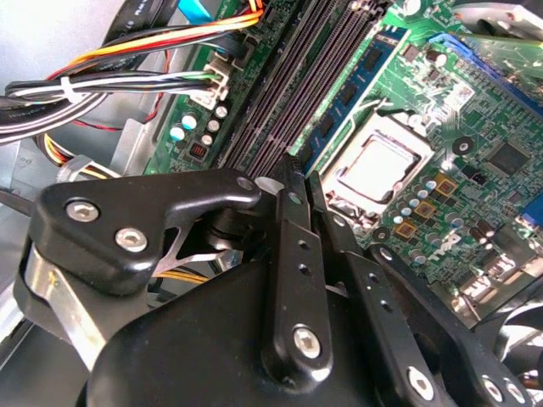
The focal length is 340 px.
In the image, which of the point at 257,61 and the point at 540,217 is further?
the point at 540,217

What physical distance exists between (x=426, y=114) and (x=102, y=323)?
0.185 meters

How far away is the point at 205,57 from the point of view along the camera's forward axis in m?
0.170

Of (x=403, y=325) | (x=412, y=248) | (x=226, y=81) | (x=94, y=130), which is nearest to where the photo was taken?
(x=403, y=325)

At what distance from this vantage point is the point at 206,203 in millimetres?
101

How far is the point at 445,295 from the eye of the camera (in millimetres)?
256

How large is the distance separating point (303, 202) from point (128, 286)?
0.242 feet

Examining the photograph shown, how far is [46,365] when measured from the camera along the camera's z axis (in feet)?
0.657

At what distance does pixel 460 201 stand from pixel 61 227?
0.221m

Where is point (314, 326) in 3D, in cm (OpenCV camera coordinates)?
(0.9, 2.6, 7.0)

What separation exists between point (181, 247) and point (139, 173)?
124 millimetres

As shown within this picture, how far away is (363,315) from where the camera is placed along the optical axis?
8.3 cm

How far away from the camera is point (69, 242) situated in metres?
0.067

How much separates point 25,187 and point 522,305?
27.5cm

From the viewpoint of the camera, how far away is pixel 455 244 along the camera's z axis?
233 millimetres

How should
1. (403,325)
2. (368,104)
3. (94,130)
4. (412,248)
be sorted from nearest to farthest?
(403,325)
(368,104)
(94,130)
(412,248)

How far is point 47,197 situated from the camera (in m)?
0.072

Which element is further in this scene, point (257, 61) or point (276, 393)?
point (257, 61)

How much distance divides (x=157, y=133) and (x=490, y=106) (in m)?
0.190

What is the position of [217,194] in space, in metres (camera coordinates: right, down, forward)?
(-0.016, -0.002, 0.104)

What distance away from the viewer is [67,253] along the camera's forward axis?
0.225 feet

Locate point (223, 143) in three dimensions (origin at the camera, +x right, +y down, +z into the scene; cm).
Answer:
(-2.6, -3.2, 18.7)
